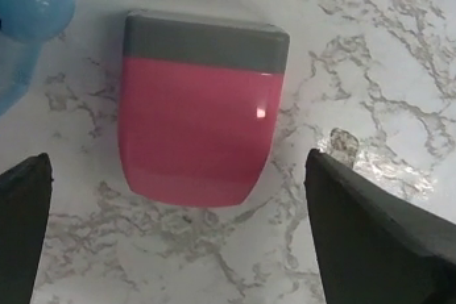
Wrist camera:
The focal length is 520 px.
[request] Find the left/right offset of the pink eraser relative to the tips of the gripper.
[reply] 0.7 centimeters to the right, roughly.
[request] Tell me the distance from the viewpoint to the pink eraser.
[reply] The camera is 13.7 centimeters from the pink eraser.
